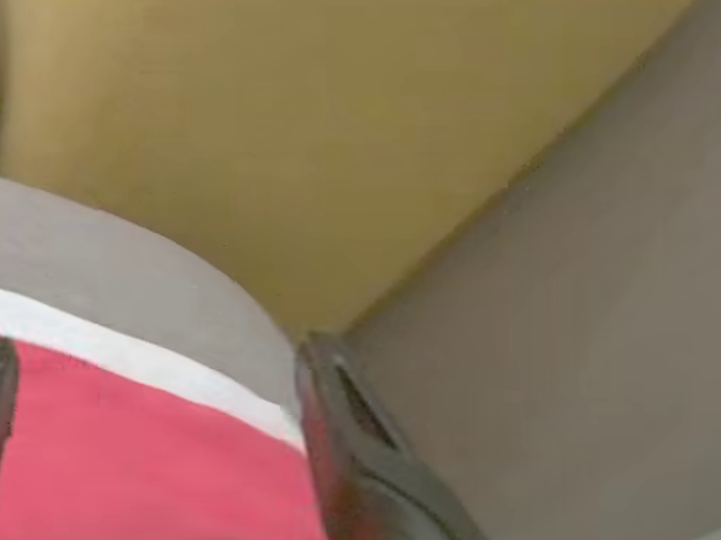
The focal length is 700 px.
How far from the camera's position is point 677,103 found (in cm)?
49.4

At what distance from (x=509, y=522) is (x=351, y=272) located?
202 millimetres

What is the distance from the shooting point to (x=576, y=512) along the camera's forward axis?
497 millimetres

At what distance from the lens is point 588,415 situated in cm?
49.4

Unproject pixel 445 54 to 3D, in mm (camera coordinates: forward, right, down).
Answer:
(393, 40, -110)

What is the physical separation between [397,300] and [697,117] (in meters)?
0.232

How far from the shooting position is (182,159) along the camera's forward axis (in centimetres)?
38.6

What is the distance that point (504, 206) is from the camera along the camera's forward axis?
560mm

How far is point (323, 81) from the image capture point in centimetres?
37.8

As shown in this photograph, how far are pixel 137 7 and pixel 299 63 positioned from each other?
0.089 metres

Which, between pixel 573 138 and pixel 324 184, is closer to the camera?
pixel 324 184

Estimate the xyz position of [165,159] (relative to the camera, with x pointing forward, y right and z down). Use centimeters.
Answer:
(38.5, -10.7, -6.3)

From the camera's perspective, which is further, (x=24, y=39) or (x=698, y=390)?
(x=698, y=390)

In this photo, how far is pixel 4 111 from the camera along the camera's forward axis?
0.402 m

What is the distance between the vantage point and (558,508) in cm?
50.3

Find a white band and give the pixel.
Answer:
(125, 353)

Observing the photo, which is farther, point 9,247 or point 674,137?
point 674,137

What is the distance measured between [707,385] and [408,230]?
184mm
